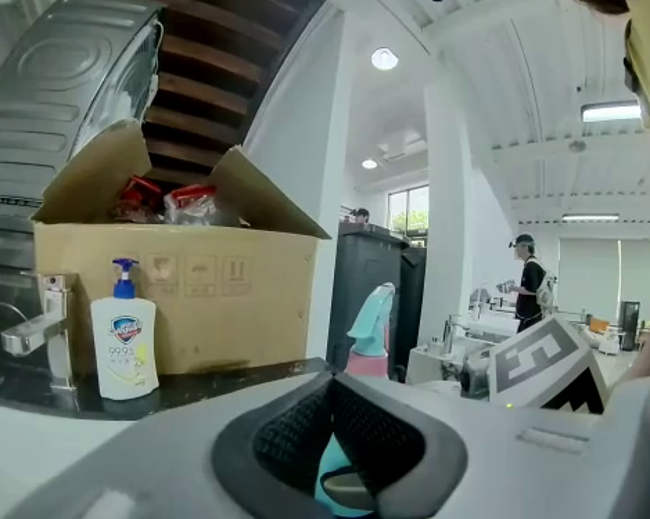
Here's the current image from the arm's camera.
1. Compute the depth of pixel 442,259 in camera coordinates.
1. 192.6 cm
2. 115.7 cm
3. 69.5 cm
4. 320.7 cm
2
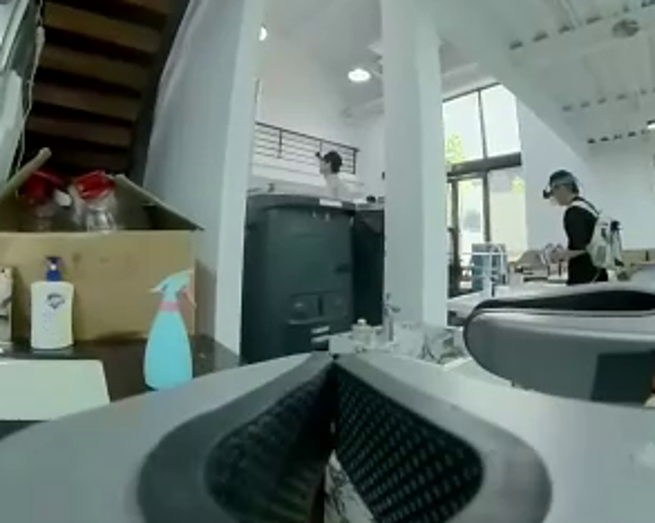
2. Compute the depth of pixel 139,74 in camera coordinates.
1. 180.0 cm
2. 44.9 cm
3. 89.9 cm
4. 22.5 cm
1
